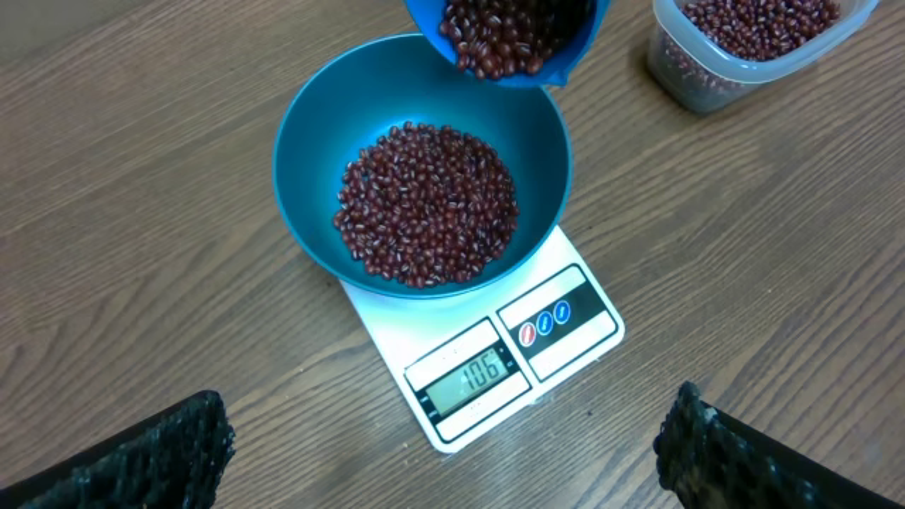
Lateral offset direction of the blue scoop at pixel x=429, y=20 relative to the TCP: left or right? left
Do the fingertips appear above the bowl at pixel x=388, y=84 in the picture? no
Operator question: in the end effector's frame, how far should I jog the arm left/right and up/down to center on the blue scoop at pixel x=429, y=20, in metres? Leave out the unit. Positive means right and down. -0.011, -0.077
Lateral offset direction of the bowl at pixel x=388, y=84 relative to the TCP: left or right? left
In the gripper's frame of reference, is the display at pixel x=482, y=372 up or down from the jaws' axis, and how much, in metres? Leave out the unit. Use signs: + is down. 0.132
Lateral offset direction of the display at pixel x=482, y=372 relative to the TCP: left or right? right
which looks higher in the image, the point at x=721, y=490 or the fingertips the fingertips
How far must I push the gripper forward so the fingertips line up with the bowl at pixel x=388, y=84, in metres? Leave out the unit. 0.258
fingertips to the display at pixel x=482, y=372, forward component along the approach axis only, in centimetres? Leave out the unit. 17.0
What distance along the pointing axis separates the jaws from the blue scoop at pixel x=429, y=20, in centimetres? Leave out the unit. 15.4
